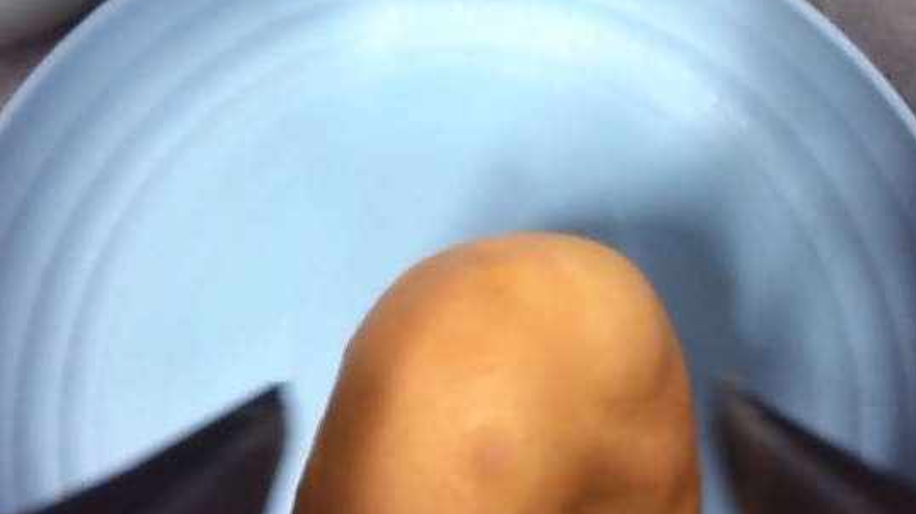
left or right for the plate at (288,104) left
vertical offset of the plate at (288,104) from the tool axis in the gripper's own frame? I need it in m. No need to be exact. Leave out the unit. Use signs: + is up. 0.04
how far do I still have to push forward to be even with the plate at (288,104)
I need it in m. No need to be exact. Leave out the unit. 0.05
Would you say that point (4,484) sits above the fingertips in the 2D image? nope
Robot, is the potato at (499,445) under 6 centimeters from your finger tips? yep
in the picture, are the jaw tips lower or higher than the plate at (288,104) lower
